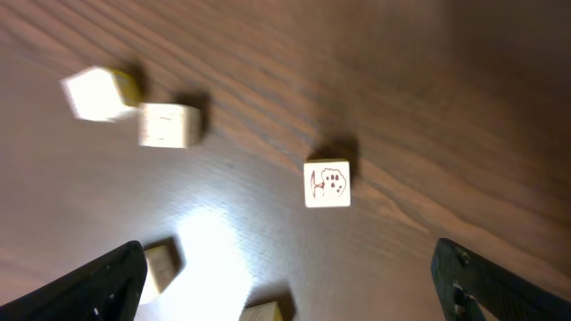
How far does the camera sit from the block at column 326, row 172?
19.9 cm

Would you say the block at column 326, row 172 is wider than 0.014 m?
yes

